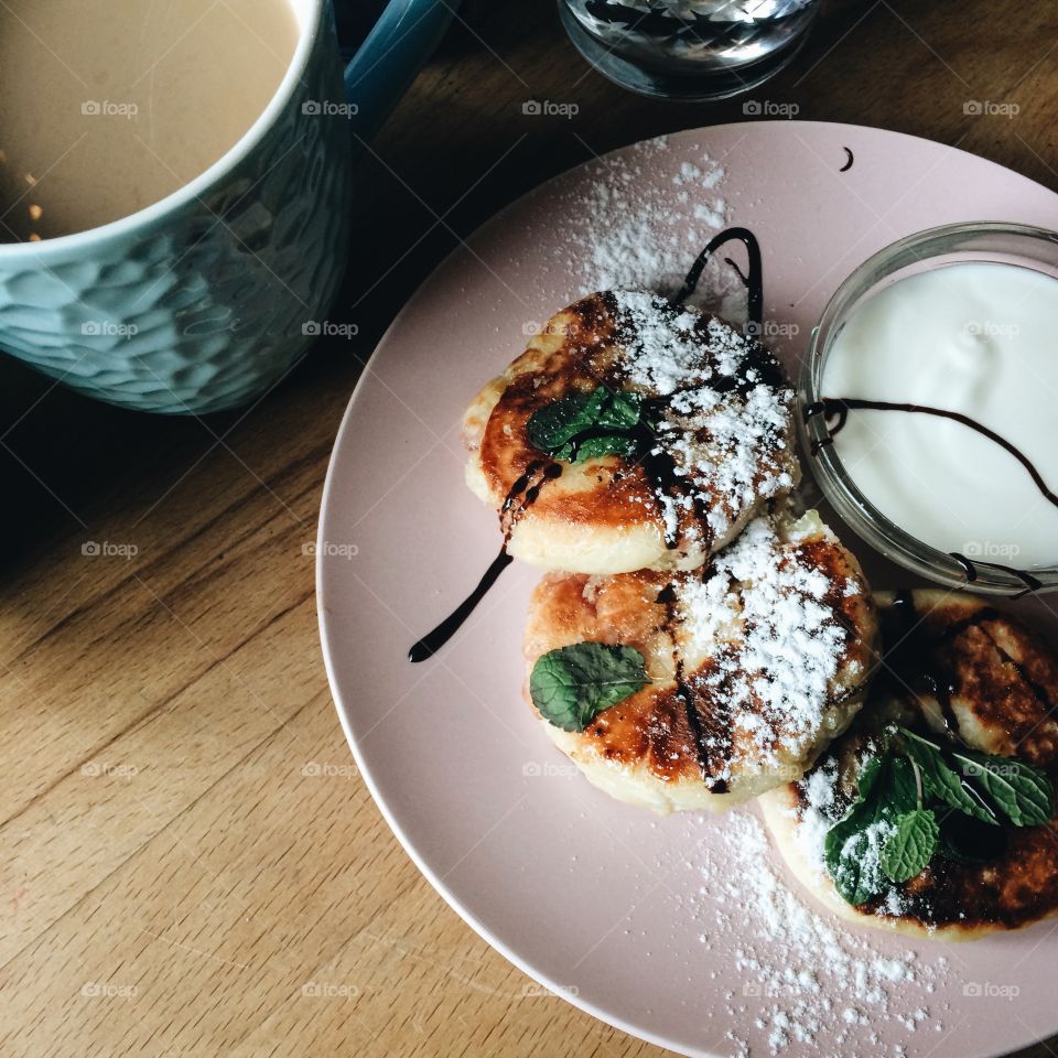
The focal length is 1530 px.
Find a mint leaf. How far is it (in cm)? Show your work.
Location: (868, 827)
Endpoints: (842, 897), (896, 757)
Apparent size = √((896 - 842)² + (897 - 757)²) = 150 px
Real size ≈ 3.1 cm
Depth = focal length × real size / apparent size = 1530 × 3.1 / 150 = 31.6 cm
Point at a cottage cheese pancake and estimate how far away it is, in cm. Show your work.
Location: (716, 667)
Endpoints: (548, 733), (872, 604)
Apparent size = √((872 - 548)² + (733 - 604)²) = 349 px
Real size ≈ 7.2 cm
Depth = focal length × real size / apparent size = 1530 × 7.2 / 349 = 31.6 cm
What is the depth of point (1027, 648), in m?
0.334
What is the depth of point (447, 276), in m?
0.349
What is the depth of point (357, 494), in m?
0.340
